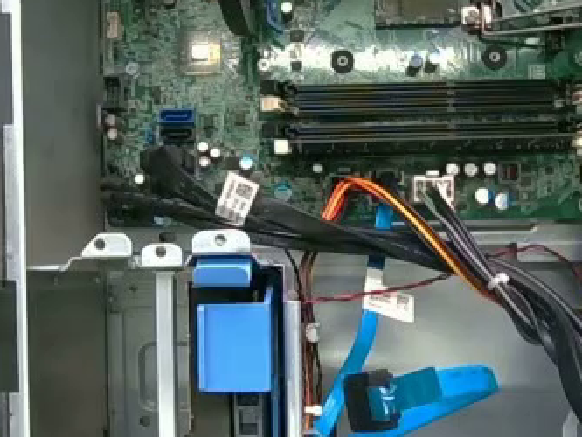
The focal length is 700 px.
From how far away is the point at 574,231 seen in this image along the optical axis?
1.142 ft

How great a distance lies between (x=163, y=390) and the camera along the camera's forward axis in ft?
0.673

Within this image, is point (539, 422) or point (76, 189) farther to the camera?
point (539, 422)

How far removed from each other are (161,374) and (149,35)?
0.205 meters

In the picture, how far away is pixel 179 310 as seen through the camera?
8.68 inches

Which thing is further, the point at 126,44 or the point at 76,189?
the point at 126,44

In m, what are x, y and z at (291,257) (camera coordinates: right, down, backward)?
(0.000, 0.017, -0.303)

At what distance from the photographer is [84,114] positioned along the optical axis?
0.316m

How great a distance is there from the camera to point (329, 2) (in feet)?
1.158

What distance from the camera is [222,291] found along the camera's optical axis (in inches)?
8.17

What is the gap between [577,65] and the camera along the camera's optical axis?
0.345m

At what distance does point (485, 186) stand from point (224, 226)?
0.440 ft

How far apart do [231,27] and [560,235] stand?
0.622ft

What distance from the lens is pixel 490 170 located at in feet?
1.090

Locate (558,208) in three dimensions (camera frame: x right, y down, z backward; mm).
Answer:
(131, -4, -342)

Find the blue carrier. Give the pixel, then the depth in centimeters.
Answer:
[226, 341], 20.3 centimeters

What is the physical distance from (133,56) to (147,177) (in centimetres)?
6.3

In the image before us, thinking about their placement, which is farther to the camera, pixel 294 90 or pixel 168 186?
pixel 294 90
